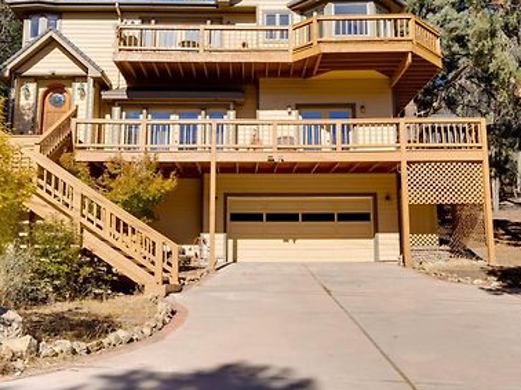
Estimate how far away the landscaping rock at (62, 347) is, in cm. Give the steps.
Edges: (53, 347), (73, 347)
Actual size: about 21.6 cm
Size in pixels = 73 - 53 = 20 px
Focal length: about 490 px
Distance from the camera = focal length * actual size / size in pixels = 490 * 21.6 / 20 = 529.2 cm
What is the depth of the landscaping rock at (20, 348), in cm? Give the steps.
Edges: (2, 344), (37, 344)
Actual size: about 36.3 cm
Size in pixels = 37 - 2 = 35 px
Distance from the camera = focal length * actual size / size in pixels = 490 * 36.3 / 35 = 508.2 cm
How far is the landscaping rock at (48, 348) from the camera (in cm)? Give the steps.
Edges: (38, 352), (56, 352)
Actual size: about 19.0 cm
Size in pixels = 56 - 38 = 18 px
Distance from the camera = focal length * actual size / size in pixels = 490 * 19.0 / 18 = 517.2 cm
